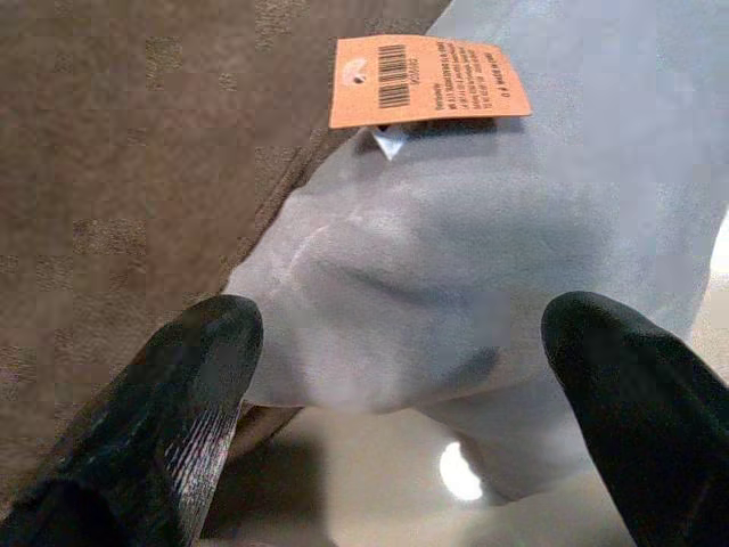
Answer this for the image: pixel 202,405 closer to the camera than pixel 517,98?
yes
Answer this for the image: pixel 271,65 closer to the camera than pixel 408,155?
no
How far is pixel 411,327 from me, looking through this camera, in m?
0.128 m
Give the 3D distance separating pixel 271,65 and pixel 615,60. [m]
0.108 m
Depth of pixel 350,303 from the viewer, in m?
0.129 m
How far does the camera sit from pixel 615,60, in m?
0.139 m
